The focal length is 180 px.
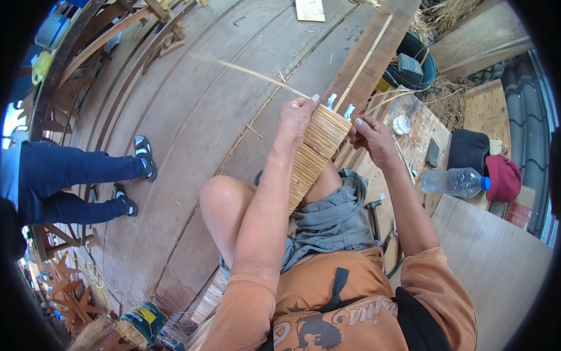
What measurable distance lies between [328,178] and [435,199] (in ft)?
1.562

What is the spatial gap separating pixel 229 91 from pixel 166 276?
1.137m

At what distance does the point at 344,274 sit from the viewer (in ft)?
0.922

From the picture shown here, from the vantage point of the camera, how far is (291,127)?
30.0 centimetres

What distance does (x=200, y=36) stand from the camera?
2.619 feet

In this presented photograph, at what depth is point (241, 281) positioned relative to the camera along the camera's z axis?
9.12 inches

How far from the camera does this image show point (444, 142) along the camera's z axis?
1.572 ft

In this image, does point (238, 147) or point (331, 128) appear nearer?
point (331, 128)

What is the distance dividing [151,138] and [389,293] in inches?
46.82

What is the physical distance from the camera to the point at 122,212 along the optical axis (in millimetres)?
769

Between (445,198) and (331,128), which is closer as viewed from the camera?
(331,128)

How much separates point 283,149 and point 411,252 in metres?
0.324

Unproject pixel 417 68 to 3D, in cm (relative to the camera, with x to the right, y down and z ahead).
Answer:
(50.9, -39.5, 44.9)

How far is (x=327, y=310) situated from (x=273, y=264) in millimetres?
122

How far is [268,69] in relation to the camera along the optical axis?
0.813 metres

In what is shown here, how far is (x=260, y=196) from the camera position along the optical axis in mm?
292

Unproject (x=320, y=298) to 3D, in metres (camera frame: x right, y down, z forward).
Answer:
(0.068, 0.209, 0.256)

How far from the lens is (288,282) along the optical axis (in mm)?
307

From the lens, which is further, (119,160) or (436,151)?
(119,160)

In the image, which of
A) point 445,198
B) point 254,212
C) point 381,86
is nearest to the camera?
point 254,212

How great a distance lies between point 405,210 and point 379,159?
0.114m

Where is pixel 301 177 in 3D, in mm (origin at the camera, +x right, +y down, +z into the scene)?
(43, 5, 378)

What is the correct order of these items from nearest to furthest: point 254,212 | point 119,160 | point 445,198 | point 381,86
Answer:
point 254,212 < point 445,198 < point 119,160 < point 381,86
